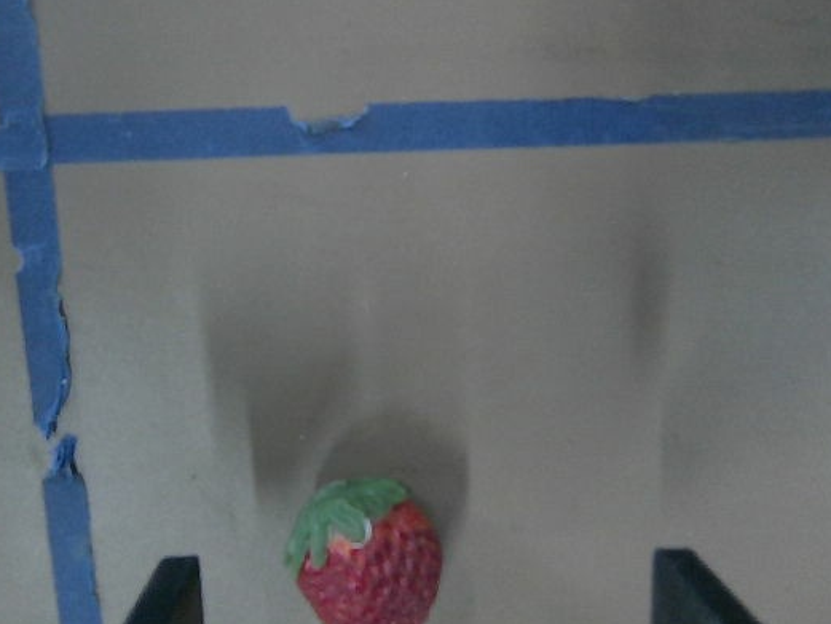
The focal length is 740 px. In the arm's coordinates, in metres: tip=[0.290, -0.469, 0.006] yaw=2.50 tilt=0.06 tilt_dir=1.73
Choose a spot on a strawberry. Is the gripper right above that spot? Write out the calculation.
Strawberry: at (369, 575)
Going straight down, the gripper lands at: (422, 569)
Error right in the image ~ -0.012 m
Error up in the image ~ 0.008 m
Image right, in the arm's axes = (cos(yaw), sin(yaw)) = (cos(2.50), sin(2.50)) = (-0.801, 0.598)
Image up, in the arm's axes = (-sin(yaw), cos(yaw)) = (-0.598, -0.801)
Move = error right * image right + error up * image up = -0.012 * (-0.801, 0.598) + 0.008 * (-0.598, -0.801) = (0.005, -0.014) m
Target = tip + move = (0.290, -0.469) + (0.005, -0.014) = (0.295, -0.483) m
Distance to move = sqrt(0.005**2 + (-0.014)**2) = 0.015 m
Lined up (within 0.02 m)? 0.015 < 0.02, so yes
